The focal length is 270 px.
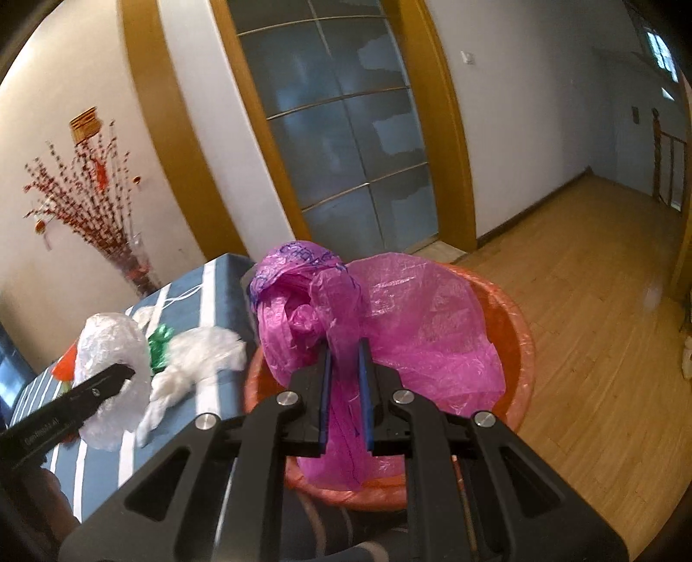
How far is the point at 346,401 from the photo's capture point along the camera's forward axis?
118 mm

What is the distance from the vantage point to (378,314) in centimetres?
13.5

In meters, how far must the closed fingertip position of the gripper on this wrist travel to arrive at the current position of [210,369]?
0.20

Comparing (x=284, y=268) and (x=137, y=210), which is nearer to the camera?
(x=284, y=268)

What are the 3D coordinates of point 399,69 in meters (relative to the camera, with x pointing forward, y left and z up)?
(1.144, -0.320, 1.223)

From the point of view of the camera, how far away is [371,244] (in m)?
1.58

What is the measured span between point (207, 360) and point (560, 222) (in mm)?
2260

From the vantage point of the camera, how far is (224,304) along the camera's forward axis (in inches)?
14.57

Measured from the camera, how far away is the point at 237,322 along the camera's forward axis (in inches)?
13.75

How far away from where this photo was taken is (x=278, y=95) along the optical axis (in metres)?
1.01

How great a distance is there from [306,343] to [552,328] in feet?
4.09

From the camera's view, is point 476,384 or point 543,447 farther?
point 543,447

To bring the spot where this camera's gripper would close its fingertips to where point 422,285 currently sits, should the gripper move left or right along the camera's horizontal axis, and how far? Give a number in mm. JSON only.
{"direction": "right", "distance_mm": 43}

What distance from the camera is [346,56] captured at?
101.6 centimetres

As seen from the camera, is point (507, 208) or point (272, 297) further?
point (507, 208)

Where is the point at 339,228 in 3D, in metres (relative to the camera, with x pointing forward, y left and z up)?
(1.448, 0.028, 0.295)

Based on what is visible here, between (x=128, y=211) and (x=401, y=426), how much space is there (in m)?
0.83

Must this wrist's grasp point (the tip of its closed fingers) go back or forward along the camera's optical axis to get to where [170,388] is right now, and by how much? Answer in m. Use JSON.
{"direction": "forward", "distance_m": 0.088}

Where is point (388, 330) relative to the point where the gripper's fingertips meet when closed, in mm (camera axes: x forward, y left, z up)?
(2, -21, 12)

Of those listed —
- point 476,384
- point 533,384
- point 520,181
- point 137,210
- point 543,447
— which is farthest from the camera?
point 520,181

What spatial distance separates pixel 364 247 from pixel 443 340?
57.49 inches

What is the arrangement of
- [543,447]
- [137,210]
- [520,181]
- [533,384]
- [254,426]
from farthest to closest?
[520,181], [137,210], [543,447], [533,384], [254,426]

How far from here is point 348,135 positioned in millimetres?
1235

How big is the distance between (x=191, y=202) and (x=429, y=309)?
37.10 inches

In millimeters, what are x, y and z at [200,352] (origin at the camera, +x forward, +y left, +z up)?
(263, 164, -81)

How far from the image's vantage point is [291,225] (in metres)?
1.01

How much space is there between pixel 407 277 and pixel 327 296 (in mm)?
55
